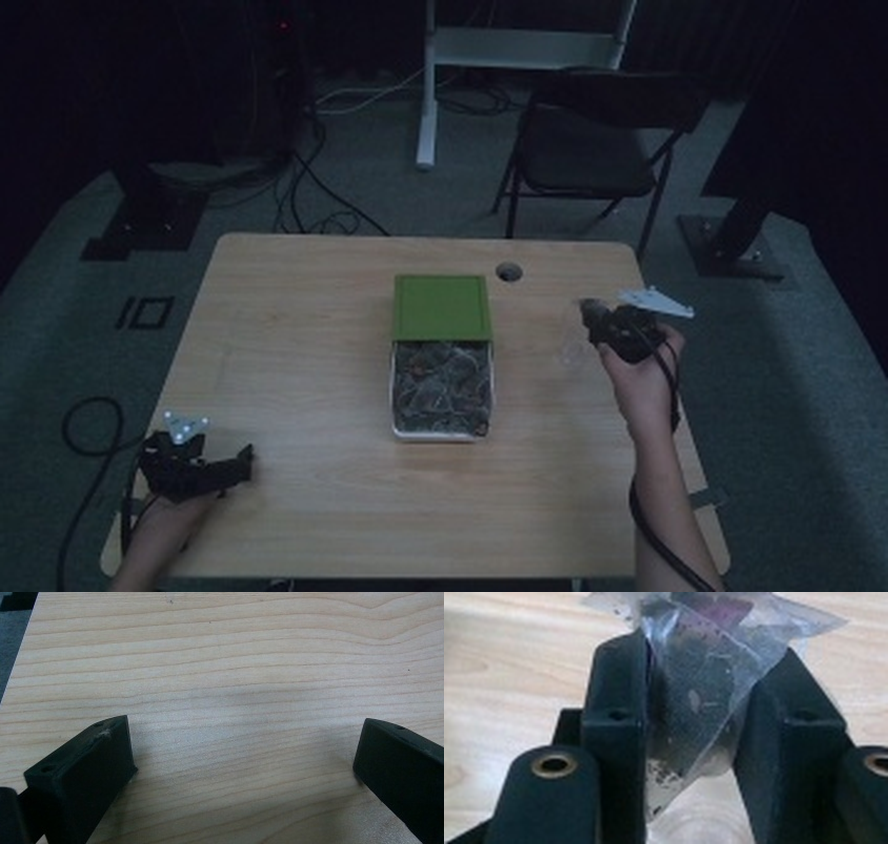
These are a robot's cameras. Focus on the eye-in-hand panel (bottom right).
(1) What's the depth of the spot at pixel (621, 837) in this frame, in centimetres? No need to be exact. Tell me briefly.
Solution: The z-distance from the camera to the spot at pixel (621, 837) is 8 cm.
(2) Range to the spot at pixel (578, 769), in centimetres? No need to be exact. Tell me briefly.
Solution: The spot at pixel (578, 769) sits 7 cm from the camera.
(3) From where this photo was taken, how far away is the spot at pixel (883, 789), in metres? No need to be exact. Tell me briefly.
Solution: Seen from the camera, the spot at pixel (883, 789) lies at a depth of 0.07 m.
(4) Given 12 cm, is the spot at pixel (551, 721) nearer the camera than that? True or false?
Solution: false
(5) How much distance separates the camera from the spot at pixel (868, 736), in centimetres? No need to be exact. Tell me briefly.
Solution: The depth of the spot at pixel (868, 736) is 26 cm.
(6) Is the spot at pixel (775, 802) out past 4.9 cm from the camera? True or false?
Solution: true
